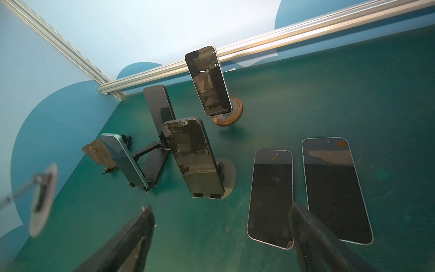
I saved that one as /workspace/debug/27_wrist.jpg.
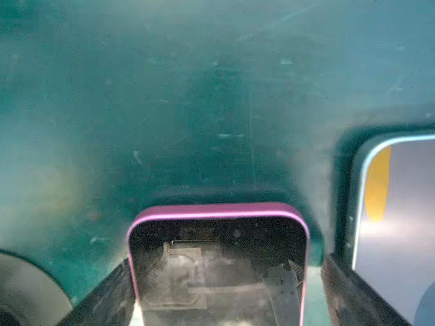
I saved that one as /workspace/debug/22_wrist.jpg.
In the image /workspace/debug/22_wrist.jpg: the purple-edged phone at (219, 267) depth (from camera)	0.09 m
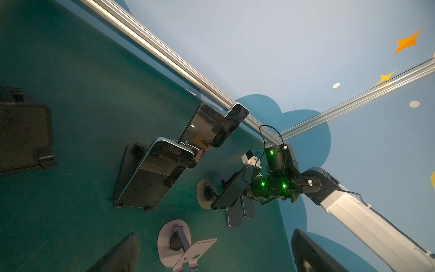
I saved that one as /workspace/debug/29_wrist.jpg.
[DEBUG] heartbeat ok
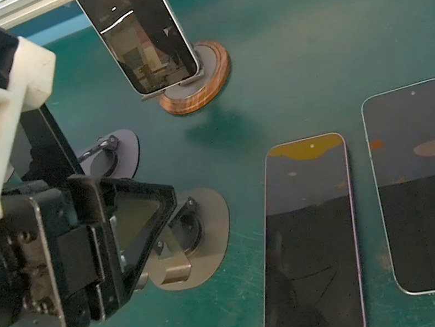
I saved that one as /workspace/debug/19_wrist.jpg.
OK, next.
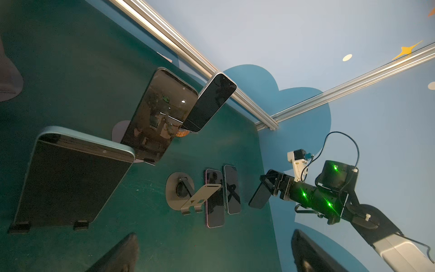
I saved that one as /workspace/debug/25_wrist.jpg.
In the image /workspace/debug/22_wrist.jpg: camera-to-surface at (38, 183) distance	0.09 m
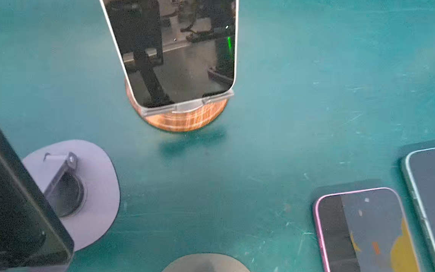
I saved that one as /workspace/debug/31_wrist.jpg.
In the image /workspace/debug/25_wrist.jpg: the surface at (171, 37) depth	0.34 m
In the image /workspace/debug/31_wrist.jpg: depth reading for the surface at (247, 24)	0.27 m
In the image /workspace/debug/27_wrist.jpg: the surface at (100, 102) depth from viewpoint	0.72 m
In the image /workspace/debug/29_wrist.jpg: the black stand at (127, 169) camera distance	0.31 m
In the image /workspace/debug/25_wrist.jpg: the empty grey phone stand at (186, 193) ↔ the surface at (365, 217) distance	0.38 m
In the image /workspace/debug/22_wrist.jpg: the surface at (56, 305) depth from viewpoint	0.11 m
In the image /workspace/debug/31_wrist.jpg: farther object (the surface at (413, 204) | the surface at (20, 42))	The surface at (20, 42)
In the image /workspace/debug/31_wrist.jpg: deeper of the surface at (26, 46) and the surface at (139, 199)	The surface at (26, 46)
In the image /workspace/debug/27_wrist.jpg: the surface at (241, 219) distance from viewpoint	0.27 m
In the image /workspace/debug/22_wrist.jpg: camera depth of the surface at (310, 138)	0.08 m
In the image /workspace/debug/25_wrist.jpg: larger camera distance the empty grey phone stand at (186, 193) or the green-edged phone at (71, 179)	The empty grey phone stand
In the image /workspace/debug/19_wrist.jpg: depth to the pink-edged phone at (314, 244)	0.27 m
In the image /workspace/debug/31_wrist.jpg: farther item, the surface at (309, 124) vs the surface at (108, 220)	The surface at (309, 124)
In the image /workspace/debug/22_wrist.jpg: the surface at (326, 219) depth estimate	0.09 m
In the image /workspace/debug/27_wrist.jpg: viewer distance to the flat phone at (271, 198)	0.27 m
